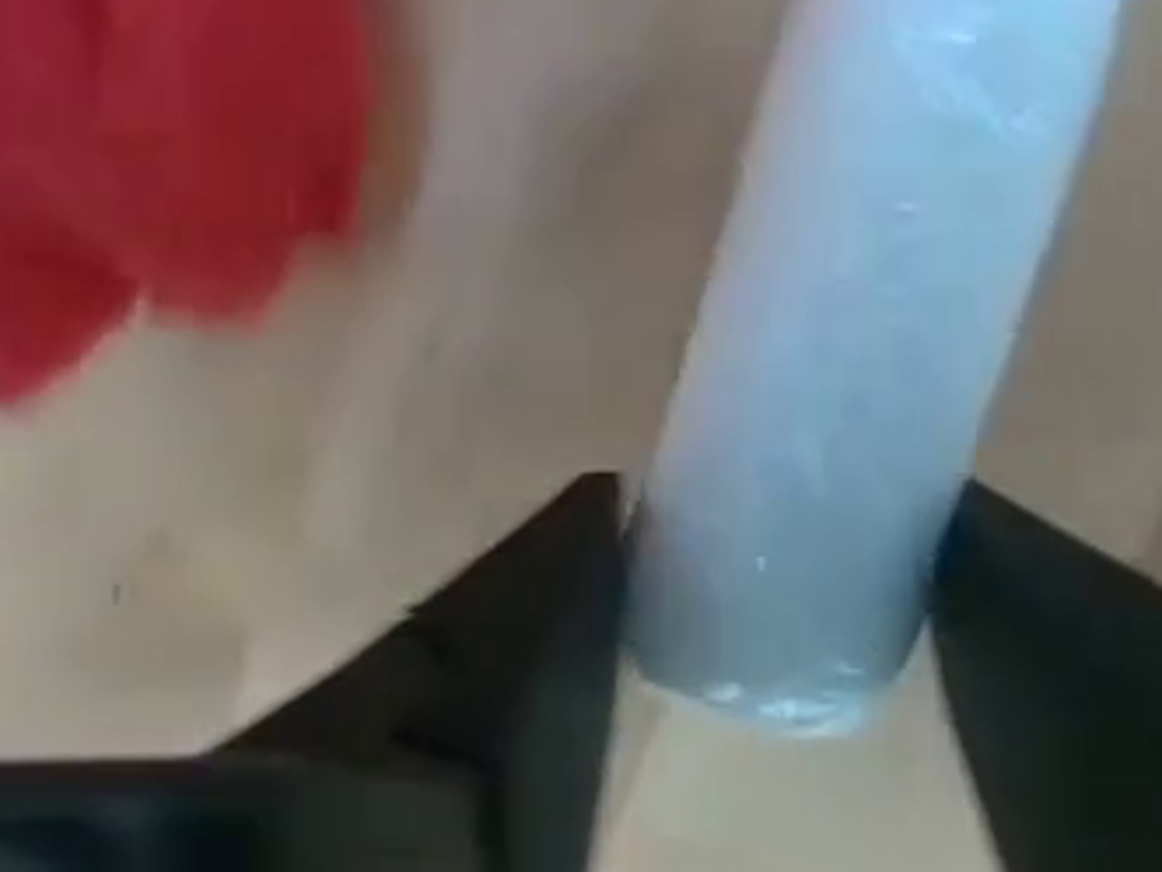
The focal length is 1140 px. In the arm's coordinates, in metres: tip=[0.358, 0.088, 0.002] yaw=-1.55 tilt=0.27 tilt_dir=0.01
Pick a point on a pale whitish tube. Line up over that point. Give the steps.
Pale whitish tube: pixel (880, 243)
Where the gripper would land: (803, 543)
Gap right in the image ≈ 0.004 m
Gap up in the image ≈ 0.028 m
Image right, in the arm's axes = (cos(yaw), sin(yaw)) = (cos(-1.55), sin(-1.55)) = (0.021, -1.000)
Image up, in the arm's axes = (-sin(yaw), cos(yaw)) = (1.000, 0.021)
Move = gap right · image right + gap up · image up = 0.004 · (0.021, -1.000) + 0.028 · (1.000, 0.021) = (0.028, -0.003) m
Goal = tip + move = (0.358, 0.088) + (0.028, -0.003) = (0.386, 0.085) m
Distance to move = √(0.028² + (-0.003)²) = 0.028 m
Lined up to begin with (within 0.02 m)? 0.028 ≥ 0.02, so no
